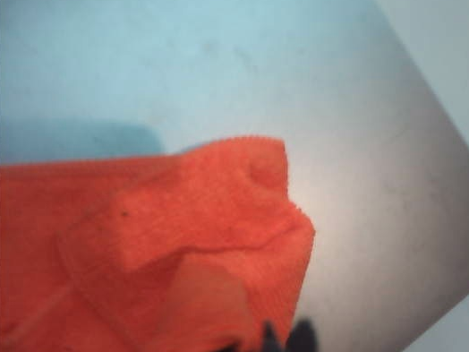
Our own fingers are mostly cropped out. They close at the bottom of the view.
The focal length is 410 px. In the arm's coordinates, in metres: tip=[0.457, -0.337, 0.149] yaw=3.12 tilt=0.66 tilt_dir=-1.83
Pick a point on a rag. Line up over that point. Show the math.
Rag: at (157, 244)
Spot straight below the gripper: (237, 302)
Gap right in the image ≈ -0.029 m
Gap up in the image ≈ 0.018 m
Image right, in the arm's axes = (cos(yaw), sin(yaw)) = (cos(3.12), sin(3.12)) = (-1.000, 0.022)
Image up, in the arm's axes = (-sin(yaw), cos(yaw)) = (-0.022, -1.000)
Move = gap right × image right + gap up × image up = -0.029 × (-1.000, 0.022) + 0.018 × (-0.022, -1.000) = (0.029, -0.019) m
Target = tip + move = (0.457, -0.337) + (0.029, -0.019) = (0.486, -0.356) m
Distance to move = √(0.029² + (-0.019)²) = 0.035 m
Lined up to begin with (within 0.02 m)? 0.035 ≥ 0.02, so no
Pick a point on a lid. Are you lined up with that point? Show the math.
Lid: at (397, 183)
Spot straight below the gripper: (237, 302)
Gap right in the image ≈ 0.077 m
Gap up in the image ≈ 0.049 m
Image right, in the arm's axes = (cos(yaw), sin(yaw)) = (cos(3.12), sin(3.12)) = (-1.000, 0.022)
Image up, in the arm's axes = (-sin(yaw), cos(yaw)) = (-0.022, -1.000)
Move = gap right × image right + gap up × image up = 0.077 × (-1.000, 0.022) + 0.049 × (-0.022, -1.000) = (-0.078, -0.047) m
Target = tip + move = (0.457, -0.337) + (-0.078, -0.047) = (0.379, -0.384) m
Distance to move = √((-0.078)² + (-0.047)²) = 0.091 m
Lined up (within 0.02 m)? 0.091 ≥ 0.02, so no
